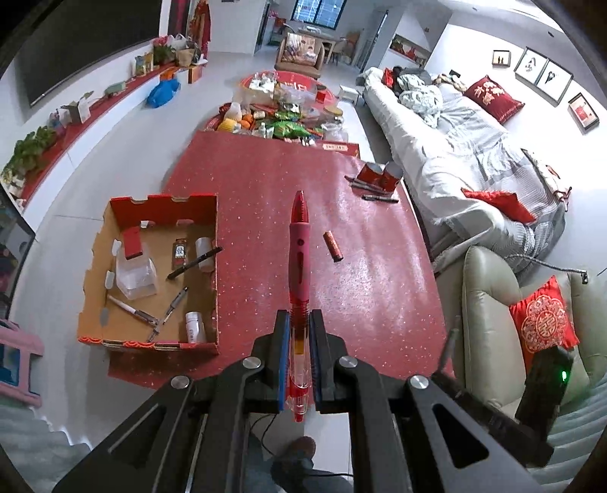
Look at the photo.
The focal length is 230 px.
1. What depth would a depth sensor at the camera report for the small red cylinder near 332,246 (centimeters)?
56.5 cm
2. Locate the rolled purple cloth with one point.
no rolled purple cloth visible
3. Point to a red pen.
299,250
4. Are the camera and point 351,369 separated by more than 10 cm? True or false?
false
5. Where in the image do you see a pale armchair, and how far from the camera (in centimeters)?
489,303, 70.8 cm
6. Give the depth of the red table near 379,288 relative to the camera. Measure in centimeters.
55.2 cm
